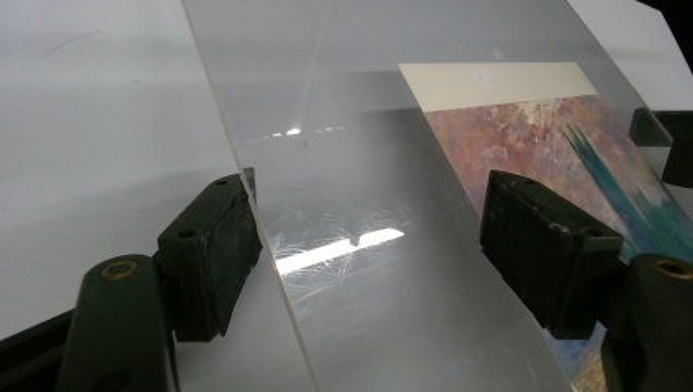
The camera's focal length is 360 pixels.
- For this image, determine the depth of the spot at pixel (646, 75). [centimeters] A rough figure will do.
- 33 centimeters
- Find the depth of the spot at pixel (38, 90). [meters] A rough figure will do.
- 0.10 meters
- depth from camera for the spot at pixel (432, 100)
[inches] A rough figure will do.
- 5 inches
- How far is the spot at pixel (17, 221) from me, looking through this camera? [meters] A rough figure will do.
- 0.09 meters
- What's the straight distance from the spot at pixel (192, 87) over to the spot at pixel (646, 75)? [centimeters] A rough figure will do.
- 40 centimeters
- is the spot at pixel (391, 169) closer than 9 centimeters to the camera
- No
